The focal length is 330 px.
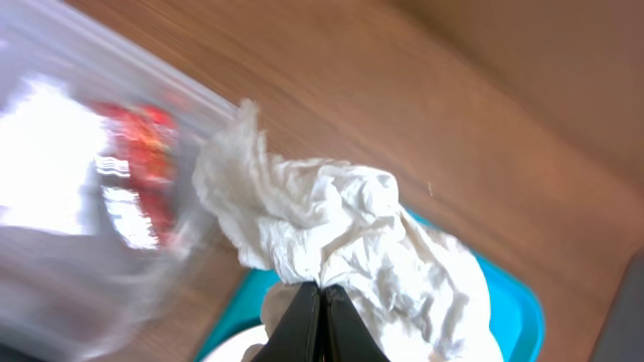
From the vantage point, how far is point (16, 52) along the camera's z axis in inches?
11.52

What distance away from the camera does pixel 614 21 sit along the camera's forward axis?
0.873 ft

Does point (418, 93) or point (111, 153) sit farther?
point (418, 93)

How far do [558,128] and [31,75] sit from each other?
56.7cm

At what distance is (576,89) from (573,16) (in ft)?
0.305

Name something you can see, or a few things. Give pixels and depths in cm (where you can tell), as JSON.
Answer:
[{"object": "red-and-white wrapper", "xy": [136, 176], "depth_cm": 27.3}, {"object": "crumpled white napkin", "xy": [342, 226]}]

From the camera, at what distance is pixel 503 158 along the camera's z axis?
15.07 inches

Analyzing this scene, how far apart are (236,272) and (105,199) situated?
13.3cm

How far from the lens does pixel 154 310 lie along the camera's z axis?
29.5 cm

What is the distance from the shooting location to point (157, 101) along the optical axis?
312mm

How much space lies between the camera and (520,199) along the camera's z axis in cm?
38.2

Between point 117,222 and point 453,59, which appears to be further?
point 453,59

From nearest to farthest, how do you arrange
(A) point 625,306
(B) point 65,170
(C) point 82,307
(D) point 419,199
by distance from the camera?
(B) point 65,170, (C) point 82,307, (D) point 419,199, (A) point 625,306

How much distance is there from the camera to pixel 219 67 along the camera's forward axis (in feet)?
1.086

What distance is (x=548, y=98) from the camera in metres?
0.372

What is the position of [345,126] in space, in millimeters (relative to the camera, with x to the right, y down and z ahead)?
(23, -60, 350)

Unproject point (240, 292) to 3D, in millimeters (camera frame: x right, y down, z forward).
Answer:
(-78, 104, 308)

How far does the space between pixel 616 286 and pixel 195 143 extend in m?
0.515
